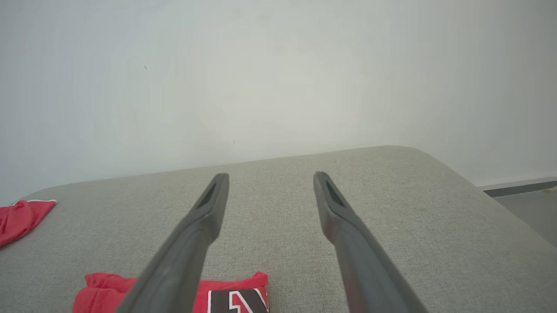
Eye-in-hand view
Next, the distance between point x=481, y=301 and point x=320, y=59. In centimeters, please.
The Euclidean distance from point x=481, y=301 to point x=320, y=59 measures 55.4 cm.
What's nearer the camera in this picture, point x=236, y=100 or point x=98, y=251?
Out of point x=236, y=100 and point x=98, y=251, closest to the camera is point x=98, y=251.
What is the depth value of point x=481, y=301, in centimeters?
Measured from the camera, point x=481, y=301 is 19.7 cm away.
Point x=473, y=104 or point x=189, y=225, farther from camera?
Depth comparison of point x=473, y=104 and point x=189, y=225: the farther is point x=473, y=104.
How distant is point x=189, y=225 from point x=223, y=44, in centimeters?
The direct distance between point x=223, y=44 and point x=189, y=225 works out to 57.8 cm.
